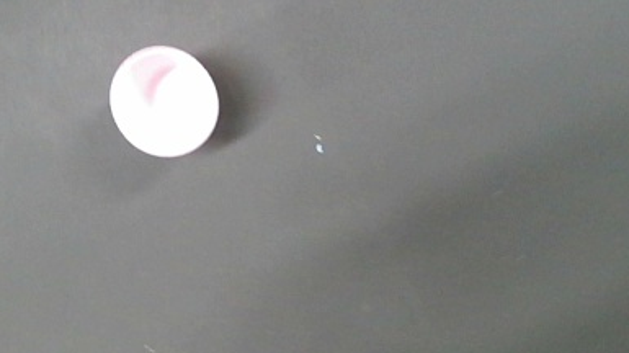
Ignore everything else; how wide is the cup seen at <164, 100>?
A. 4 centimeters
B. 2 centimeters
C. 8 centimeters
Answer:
C. 8 centimeters
